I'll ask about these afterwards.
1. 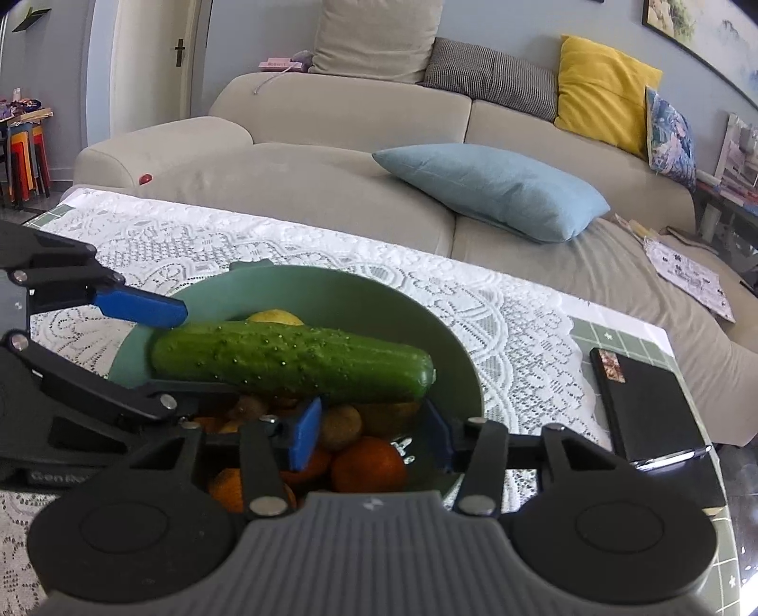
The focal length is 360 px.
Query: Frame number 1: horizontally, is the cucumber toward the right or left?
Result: left
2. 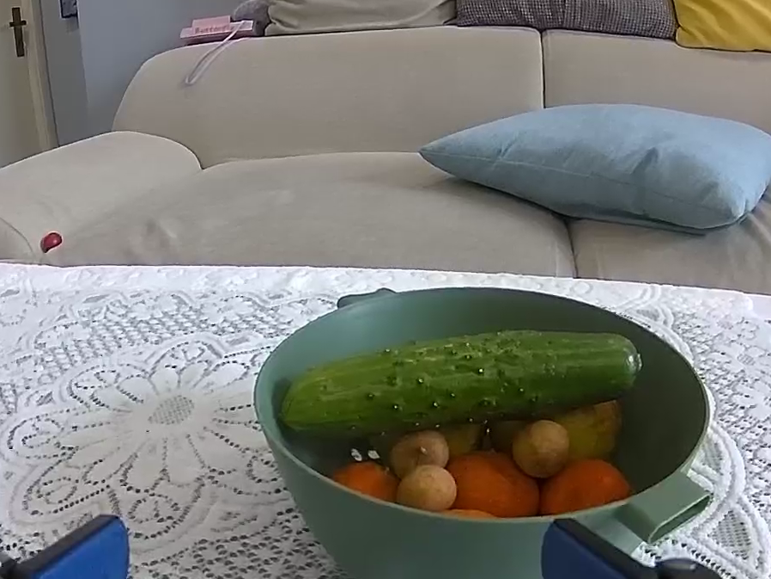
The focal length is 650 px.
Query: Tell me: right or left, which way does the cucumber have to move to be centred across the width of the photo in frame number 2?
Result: left
